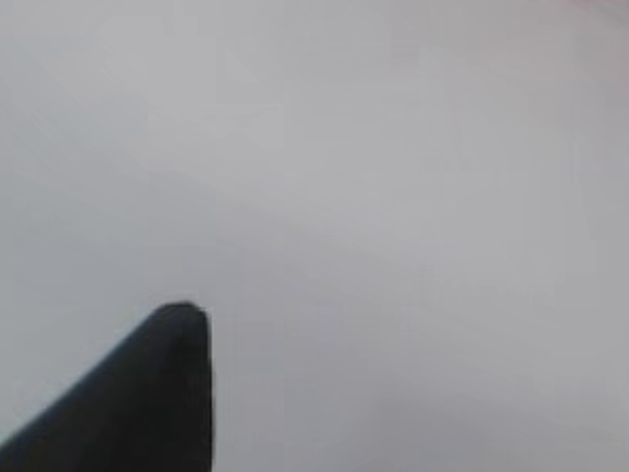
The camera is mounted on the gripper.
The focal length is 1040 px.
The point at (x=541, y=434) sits 30.9 cm from the camera.
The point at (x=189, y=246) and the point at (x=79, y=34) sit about 6.8 cm from each other.
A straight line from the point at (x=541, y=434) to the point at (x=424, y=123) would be 9.7 cm long.
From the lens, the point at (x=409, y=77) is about 30.5 cm away.
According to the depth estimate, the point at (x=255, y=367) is 30.5 cm from the camera.
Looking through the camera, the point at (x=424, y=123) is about 30.6 cm away.
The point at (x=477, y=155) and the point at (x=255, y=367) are 8.8 cm apart.
